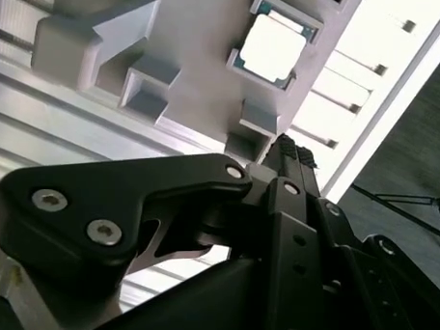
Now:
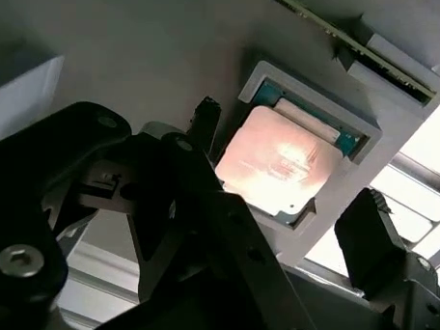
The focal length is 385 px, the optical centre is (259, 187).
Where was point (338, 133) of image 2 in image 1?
[301, 27]
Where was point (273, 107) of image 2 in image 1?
[267, 15]
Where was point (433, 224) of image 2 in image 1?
[369, 92]
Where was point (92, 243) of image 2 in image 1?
[168, 117]
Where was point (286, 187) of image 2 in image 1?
[277, 62]
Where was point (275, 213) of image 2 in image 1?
[274, 80]
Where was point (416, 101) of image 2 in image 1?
[336, 2]
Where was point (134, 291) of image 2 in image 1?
hidden
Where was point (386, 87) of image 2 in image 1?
out of view
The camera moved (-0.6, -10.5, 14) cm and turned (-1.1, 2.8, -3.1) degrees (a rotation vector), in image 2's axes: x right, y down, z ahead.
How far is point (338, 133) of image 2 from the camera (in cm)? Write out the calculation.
Same point in image 1: (301, 27)
Lens distortion: small
Corrected for the turn = (301, 27) rotated by (1.1, -2.8, 3.1) degrees = (291, 21)
Parallax in y = 21 - 133 = -112 px
Pixels from centre = 21 - 187 = -166 px
Depth = (focal length · move down - pixels from centre · move ahead) / parallax = (385 · (-10.5) - (-166) · 14) / (-112) = (-4042.5 - (-2324)) / (-112) = -1718.5 / (-112) = 15.3 cm
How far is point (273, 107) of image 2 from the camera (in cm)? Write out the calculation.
Same point in image 1: (267, 15)
Lens distortion: small
Corrected for the turn = (267, 15) rotated by (1.1, -2.8, 3.1) degrees = (258, 6)
Parallax in y = 6 - 107 = -101 px
Pixels from centre = 6 - 187 = -181 px
Depth = (focal length · move down - pixels from centre · move ahead) / parallax = (385 · (-10.5) - (-181) · 14) / (-101) = (-4042.5 - (-2534)) / (-101) = -1508.5 / (-101) = 14.9 cm
